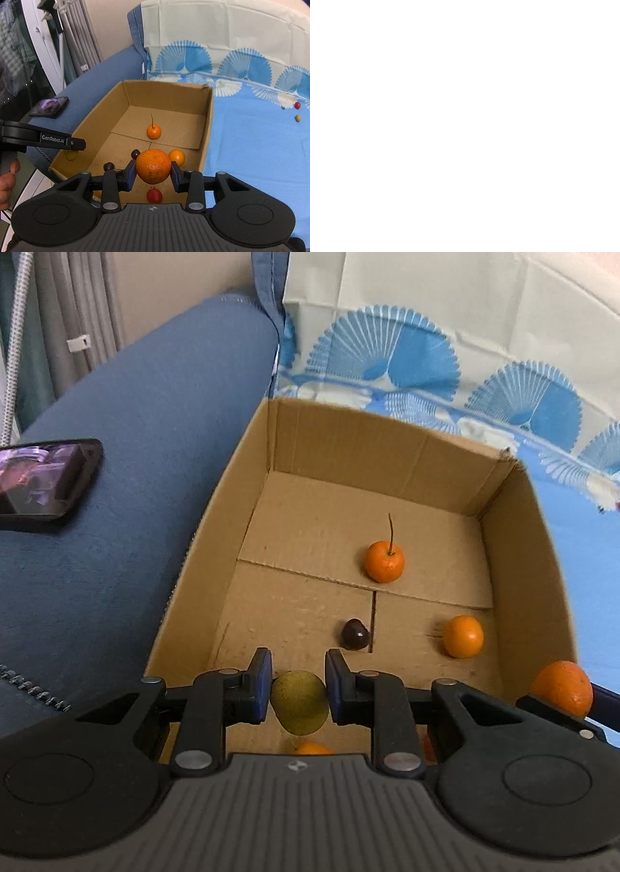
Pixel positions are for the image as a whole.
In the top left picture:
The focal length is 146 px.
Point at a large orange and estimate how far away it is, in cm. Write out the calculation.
Pixel: (152, 166)
Edge pixels: (135, 166), (170, 167)
Apparent size = sqrt((170 - 135)^2 + (167 - 166)^2) = 35 px
Real size: about 3.2 cm
Depth = focal length * real size / apparent size = 146 * 3.2 / 35 = 13.3 cm
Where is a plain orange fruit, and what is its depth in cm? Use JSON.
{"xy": [177, 156], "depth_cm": 30.5}
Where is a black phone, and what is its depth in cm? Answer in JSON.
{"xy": [50, 107], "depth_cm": 32.9}
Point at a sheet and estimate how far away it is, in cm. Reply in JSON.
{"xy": [251, 145], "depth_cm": 34.2}
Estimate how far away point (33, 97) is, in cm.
116.8
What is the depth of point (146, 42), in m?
0.607
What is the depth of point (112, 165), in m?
0.328
